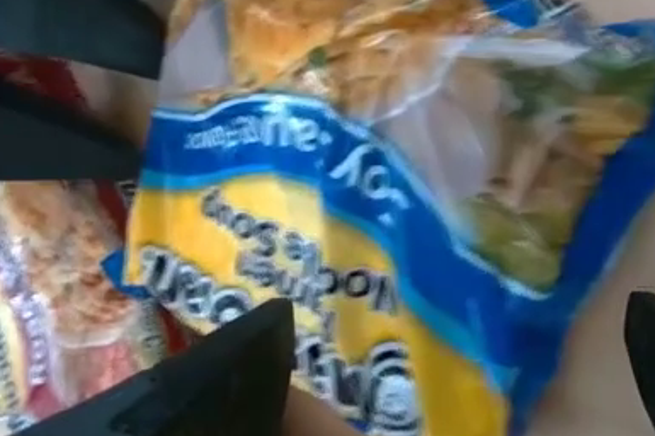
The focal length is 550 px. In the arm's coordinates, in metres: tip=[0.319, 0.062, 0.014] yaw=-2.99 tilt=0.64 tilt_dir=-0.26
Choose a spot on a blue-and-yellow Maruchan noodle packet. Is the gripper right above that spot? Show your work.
Blue-and-yellow Maruchan noodle packet: pixel (397, 212)
Spot straight below the gripper: (463, 321)
Offset right in the image ≈ -0.012 m
Offset up in the image ≈ 0.022 m
Image right, in the arm's axes = (cos(yaw), sin(yaw)) = (cos(-2.99), sin(-2.99)) = (-0.989, -0.151)
Image up, in the arm's axes = (-sin(yaw), cos(yaw)) = (0.151, -0.989)
Move = offset right × image right + offset up × image up = -0.012 × (-0.989, -0.151) + 0.022 × (0.151, -0.989) = (0.015, -0.020) m
New position = tip + move = (0.319, 0.062) + (0.015, -0.020) = (0.334, 0.042) m
Distance to move = √(0.015² + (-0.020)²) = 0.025 m
Lined up (within 0.02 m)? 0.025 ≥ 0.02, so no
